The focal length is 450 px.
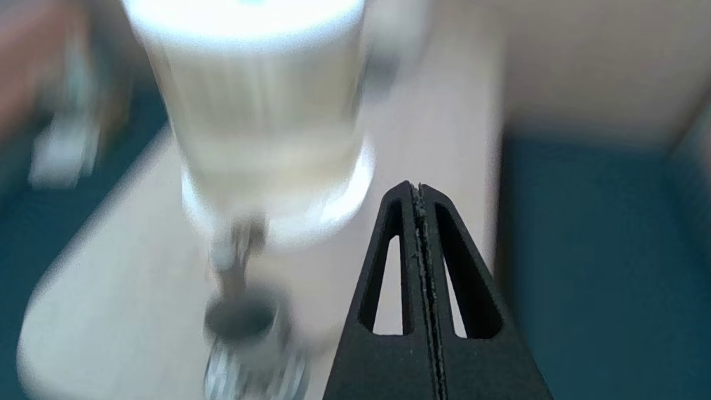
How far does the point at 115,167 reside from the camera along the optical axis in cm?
137.2

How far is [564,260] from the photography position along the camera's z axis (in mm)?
1026

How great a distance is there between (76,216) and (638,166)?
156.5cm

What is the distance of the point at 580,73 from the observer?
4.480 ft

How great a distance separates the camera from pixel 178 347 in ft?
2.023

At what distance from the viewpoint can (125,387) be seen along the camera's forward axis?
0.583 metres

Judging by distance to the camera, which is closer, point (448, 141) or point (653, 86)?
point (448, 141)

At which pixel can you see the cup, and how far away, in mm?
(242, 322), 452 mm

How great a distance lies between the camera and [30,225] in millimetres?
1220

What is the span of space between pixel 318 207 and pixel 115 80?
4.387 feet

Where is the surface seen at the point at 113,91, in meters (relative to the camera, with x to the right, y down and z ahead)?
(-0.773, -0.346, 1.469)

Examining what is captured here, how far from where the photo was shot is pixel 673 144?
4.223 feet

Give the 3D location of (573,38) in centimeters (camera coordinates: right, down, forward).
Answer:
(63.9, -47.5, 130.0)

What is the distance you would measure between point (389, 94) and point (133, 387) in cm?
75.6

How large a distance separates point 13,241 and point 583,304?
4.634ft

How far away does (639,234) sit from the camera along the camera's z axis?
1.068m

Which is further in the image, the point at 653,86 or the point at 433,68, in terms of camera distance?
the point at 653,86

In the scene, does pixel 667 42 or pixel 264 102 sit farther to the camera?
pixel 667 42
